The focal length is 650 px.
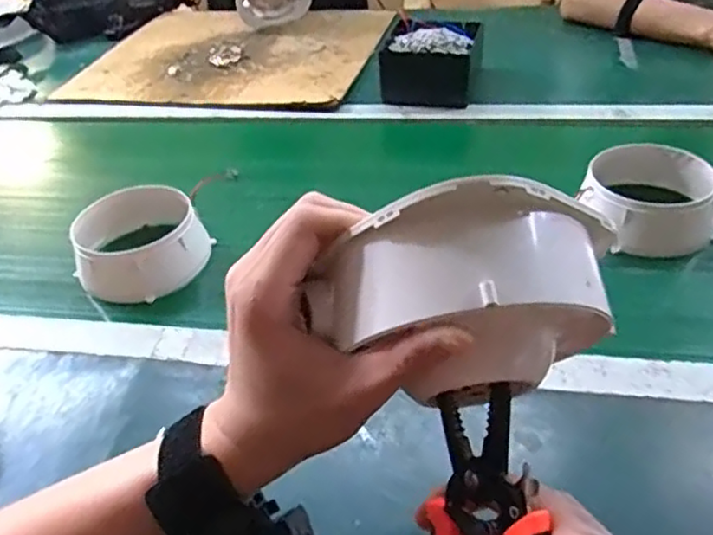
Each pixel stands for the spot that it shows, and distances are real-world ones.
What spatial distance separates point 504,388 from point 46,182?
2.446 feet

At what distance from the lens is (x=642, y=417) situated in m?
0.453

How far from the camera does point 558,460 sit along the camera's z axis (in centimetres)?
43.4

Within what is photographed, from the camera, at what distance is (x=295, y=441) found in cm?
30.0

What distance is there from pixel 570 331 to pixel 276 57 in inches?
32.98

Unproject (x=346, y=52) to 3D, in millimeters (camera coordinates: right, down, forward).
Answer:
(-15, -330, 1003)

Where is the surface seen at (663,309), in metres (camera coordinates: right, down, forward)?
(0.258, 0.035, 0.550)

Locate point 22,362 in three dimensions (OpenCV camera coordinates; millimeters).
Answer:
(-274, 78, 537)

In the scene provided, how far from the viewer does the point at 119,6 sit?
120.1 cm

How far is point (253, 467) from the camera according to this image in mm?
303

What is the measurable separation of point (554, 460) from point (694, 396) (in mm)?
115

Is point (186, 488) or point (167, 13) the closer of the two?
point (186, 488)

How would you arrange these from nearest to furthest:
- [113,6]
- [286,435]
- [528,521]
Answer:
1. [528,521]
2. [286,435]
3. [113,6]

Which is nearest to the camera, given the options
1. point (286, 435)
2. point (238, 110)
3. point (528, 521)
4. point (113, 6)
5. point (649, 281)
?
point (528, 521)

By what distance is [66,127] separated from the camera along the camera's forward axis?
0.919 metres

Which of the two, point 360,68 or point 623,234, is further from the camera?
point 360,68

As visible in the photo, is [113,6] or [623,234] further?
[113,6]

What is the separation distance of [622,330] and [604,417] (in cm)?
10.5

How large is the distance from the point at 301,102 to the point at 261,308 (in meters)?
0.653

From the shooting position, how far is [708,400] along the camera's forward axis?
1.495 feet

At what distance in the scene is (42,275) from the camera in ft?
2.149

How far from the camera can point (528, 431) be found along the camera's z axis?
1.477 ft

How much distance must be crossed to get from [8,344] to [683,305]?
1.887 feet
